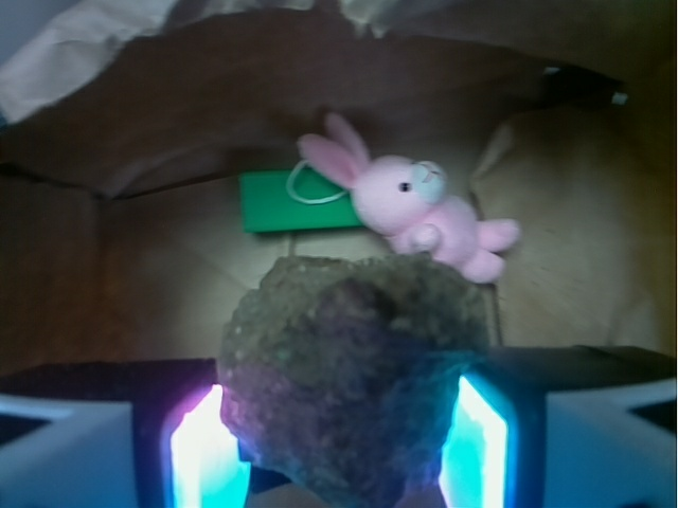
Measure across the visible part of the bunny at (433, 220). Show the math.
Actual size ~ 12.6 cm
Edge pixels: (312, 134), (502, 270)
Apparent size = sqrt((502 - 312)**2 + (270 - 134)**2) = 234 px
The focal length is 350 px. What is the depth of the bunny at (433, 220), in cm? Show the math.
Depth = focal length * actual size / apparent size = 350 * 12.6 / 234 = 18.8 cm
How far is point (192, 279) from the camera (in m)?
0.21
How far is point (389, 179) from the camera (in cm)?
17.5
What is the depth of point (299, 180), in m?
0.20
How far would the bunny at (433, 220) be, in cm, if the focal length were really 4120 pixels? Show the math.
Depth = focal length * actual size / apparent size = 4120 * 12.6 / 234 = 221.8 cm
